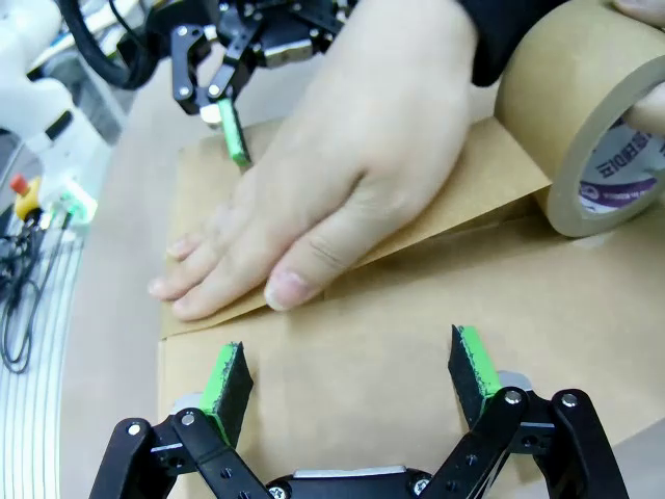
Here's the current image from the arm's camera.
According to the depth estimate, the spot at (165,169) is 40 cm from the camera.
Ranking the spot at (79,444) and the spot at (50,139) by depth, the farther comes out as the spot at (50,139).
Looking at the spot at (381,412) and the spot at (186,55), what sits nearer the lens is the spot at (381,412).
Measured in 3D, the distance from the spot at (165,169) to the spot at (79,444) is 31 cm.
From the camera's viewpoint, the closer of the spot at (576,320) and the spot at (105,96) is the spot at (576,320).
